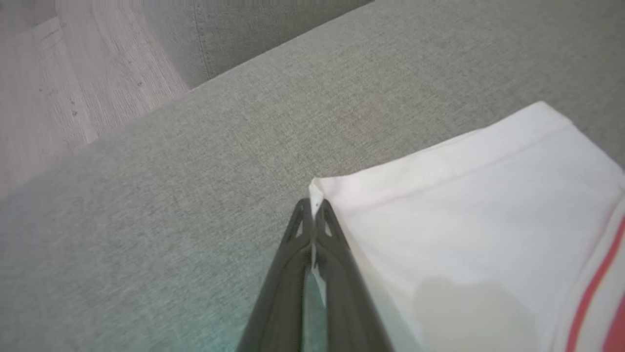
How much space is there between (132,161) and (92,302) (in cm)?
6.9

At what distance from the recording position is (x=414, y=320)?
0.292ft

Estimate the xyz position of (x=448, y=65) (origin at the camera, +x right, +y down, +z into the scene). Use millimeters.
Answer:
(76, -67, 131)

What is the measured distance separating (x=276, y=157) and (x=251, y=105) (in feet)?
0.121

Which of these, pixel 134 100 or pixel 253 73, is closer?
pixel 253 73

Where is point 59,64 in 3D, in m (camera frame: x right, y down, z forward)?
(-0.629, -0.302, 0.555)

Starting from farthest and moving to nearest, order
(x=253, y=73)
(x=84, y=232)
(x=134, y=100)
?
(x=134, y=100), (x=253, y=73), (x=84, y=232)

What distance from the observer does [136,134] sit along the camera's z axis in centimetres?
13.5

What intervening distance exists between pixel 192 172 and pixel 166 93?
54.7 centimetres

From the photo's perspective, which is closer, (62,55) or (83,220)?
(83,220)

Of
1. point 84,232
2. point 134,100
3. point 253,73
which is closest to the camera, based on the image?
point 84,232

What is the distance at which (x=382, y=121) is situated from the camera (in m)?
0.120

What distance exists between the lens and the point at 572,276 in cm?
9.0

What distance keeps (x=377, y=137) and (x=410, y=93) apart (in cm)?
3.3

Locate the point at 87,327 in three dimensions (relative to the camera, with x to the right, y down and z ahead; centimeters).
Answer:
(-9.6, 6.0, 9.6)

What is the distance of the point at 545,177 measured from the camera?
10.5 cm

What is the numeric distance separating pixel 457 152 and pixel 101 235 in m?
0.174

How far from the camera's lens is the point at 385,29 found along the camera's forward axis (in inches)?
5.81

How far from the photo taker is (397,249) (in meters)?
0.099

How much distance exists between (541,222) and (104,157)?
0.719ft

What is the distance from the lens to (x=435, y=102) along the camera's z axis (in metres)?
0.123

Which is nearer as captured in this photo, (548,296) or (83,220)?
(548,296)

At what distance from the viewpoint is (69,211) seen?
116 mm
